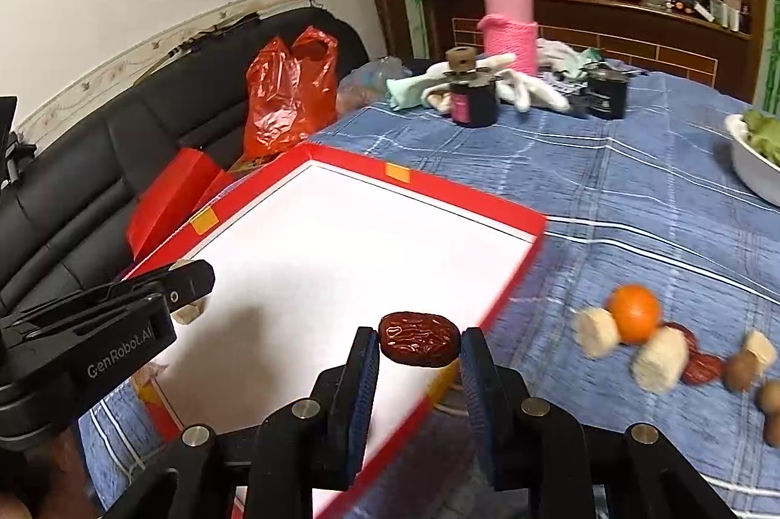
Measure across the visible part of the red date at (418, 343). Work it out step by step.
Real span: about 1.8 cm
Edge pixels: (416, 366), (421, 312)
Span in the image = sqrt((421 - 416)^2 + (366 - 312)^2) = 54 px
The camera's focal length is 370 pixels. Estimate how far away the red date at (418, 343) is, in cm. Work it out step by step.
Distance from the camera = focal length * real span / span in the image = 370 * 1.8 / 54 = 12.3 cm
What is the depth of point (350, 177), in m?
0.35
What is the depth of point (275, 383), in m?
0.20
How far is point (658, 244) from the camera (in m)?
0.24
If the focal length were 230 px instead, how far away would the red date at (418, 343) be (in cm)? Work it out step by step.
Distance from the camera = focal length * real span / span in the image = 230 * 1.8 / 54 = 7.7 cm
